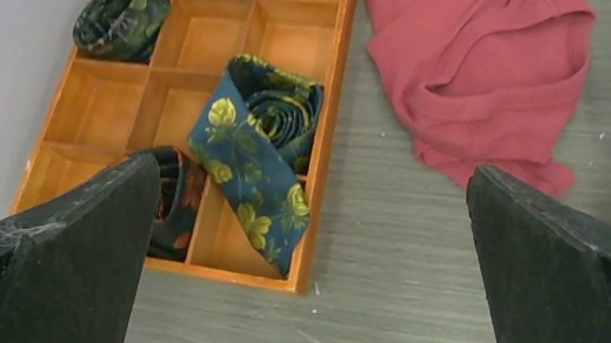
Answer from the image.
Q: to avoid bumping into the red cloth at pixel (479, 51), should the gripper go left or right?
A: left
Q: Look at the red cloth at pixel (479, 51): is the wooden divided tray at pixel (327, 91) to its left or its right in the photo?
A: left
Q: Would going 12 centimeters forward take the gripper's fingertips beyond the wooden divided tray at pixel (327, 91)? True or false?
A: false
